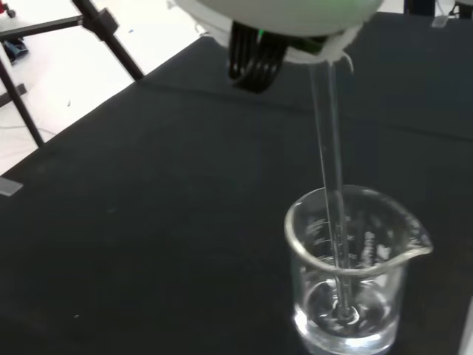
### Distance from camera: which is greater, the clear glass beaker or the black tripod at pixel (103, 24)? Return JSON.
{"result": "black tripod"}

